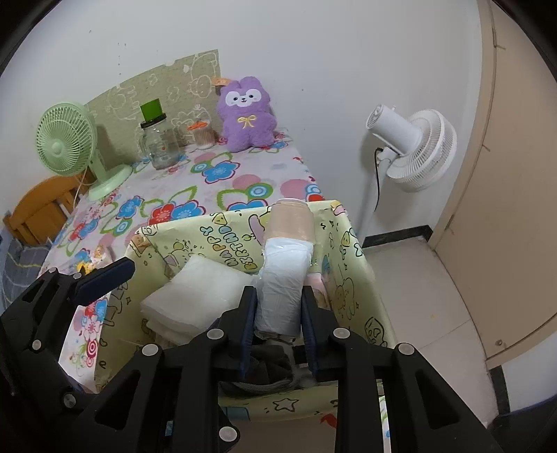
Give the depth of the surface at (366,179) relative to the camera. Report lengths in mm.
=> Somewhere near 786 millimeters.
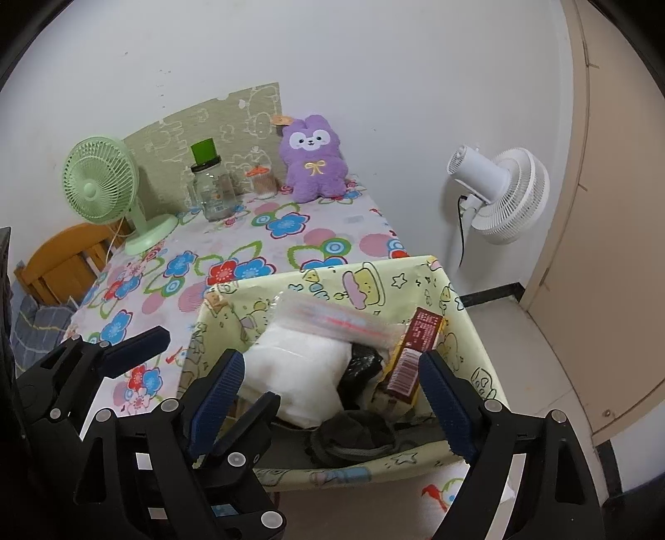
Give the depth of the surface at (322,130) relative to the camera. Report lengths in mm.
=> Somewhere near 505 millimeters.
